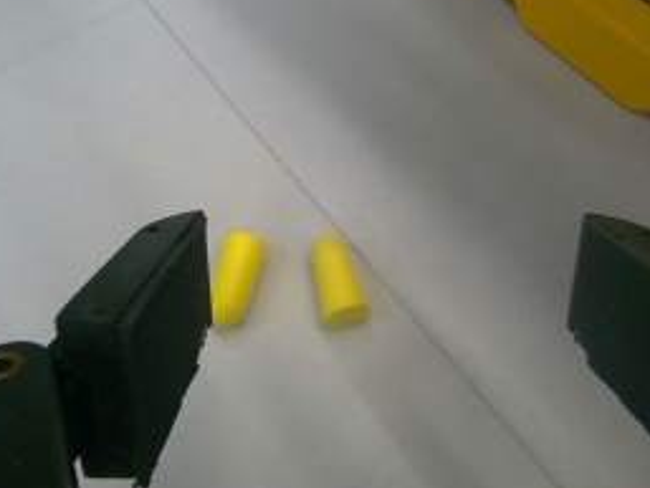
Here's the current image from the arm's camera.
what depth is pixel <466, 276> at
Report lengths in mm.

About 154 mm from the camera.

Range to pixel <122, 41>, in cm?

That's 20.4 cm.

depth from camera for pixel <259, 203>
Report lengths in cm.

Around 17.0 cm.

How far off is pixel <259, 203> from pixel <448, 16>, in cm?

They're about 10.3 cm apart.

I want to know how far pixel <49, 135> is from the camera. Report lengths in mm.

Depth: 187 mm.

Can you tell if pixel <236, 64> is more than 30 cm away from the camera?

No

